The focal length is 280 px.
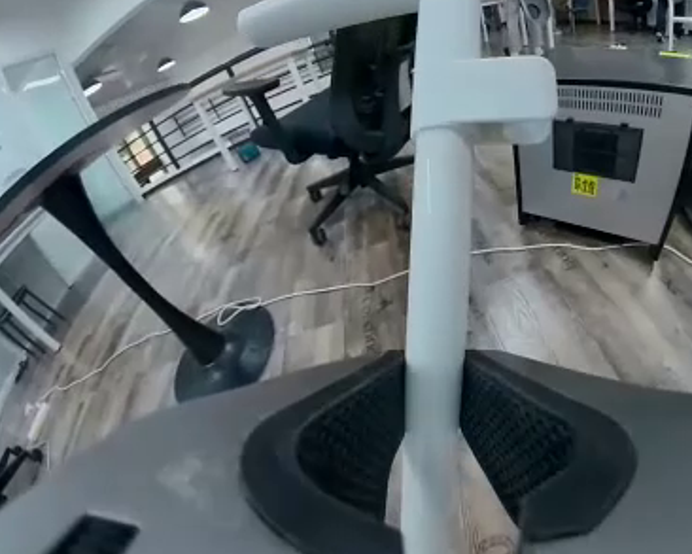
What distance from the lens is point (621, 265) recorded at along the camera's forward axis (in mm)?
532

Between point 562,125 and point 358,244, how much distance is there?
0.786m

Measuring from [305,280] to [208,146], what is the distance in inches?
134.68

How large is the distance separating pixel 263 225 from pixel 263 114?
767mm

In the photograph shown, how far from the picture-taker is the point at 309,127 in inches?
33.23

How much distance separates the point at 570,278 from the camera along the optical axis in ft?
1.964

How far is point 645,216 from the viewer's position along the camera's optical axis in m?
0.412

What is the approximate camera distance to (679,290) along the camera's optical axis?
40.3 cm

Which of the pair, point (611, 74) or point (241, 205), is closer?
point (611, 74)

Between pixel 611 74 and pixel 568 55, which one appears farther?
pixel 568 55

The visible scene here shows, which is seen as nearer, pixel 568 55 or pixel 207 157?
pixel 568 55

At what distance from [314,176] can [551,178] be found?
1.412 metres

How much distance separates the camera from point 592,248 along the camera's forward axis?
1.980 feet

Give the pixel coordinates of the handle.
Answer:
(437, 203)

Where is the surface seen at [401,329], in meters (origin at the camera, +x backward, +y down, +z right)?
(-0.761, 0.144, 0.144)

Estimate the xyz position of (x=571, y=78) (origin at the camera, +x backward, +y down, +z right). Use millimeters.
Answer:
(-347, -378, 425)

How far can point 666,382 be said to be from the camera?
13.65 inches

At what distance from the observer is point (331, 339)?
0.844m
